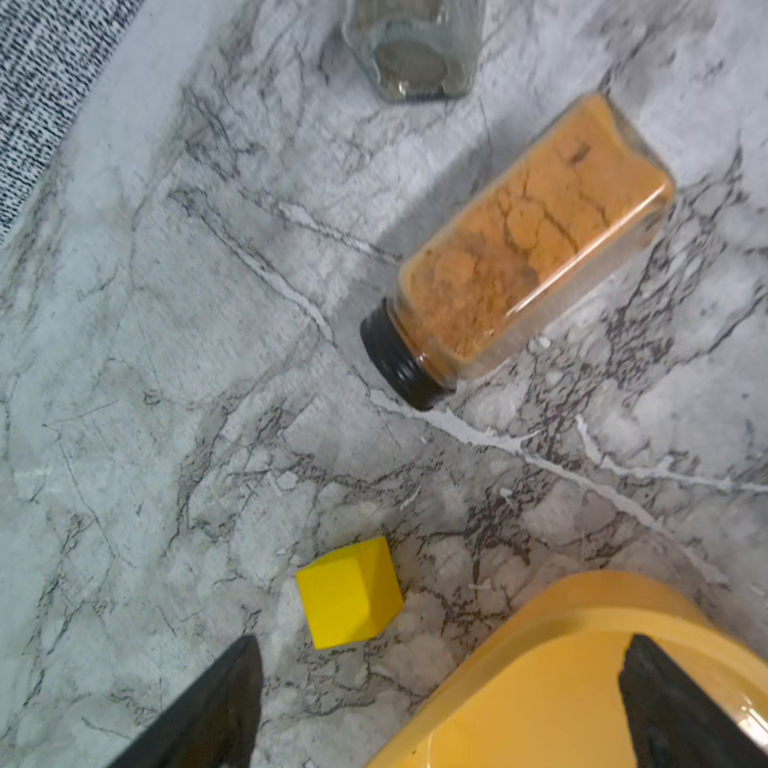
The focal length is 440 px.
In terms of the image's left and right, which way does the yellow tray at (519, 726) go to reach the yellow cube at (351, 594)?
Left.

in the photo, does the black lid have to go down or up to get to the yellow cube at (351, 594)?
Down.

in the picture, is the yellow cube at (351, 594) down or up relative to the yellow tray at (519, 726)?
Up.

